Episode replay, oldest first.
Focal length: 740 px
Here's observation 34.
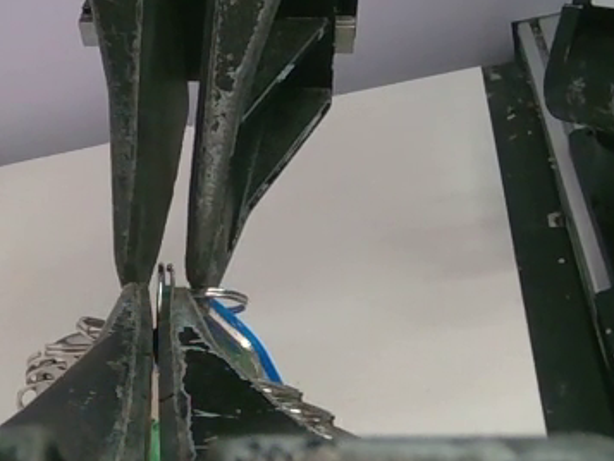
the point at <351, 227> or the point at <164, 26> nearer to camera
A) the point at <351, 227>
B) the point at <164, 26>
B

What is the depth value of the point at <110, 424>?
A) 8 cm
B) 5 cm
A

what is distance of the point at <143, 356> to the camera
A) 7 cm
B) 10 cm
B

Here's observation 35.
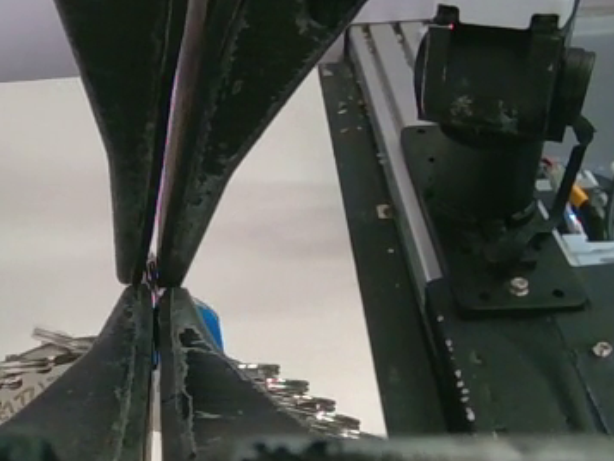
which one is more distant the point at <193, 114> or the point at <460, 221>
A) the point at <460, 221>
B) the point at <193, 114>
A

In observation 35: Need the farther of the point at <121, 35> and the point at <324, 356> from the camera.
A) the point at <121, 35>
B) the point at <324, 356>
B

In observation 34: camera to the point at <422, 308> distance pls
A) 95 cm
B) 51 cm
B

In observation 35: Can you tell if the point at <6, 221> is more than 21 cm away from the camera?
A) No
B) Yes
B

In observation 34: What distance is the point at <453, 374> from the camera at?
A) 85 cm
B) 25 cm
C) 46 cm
C

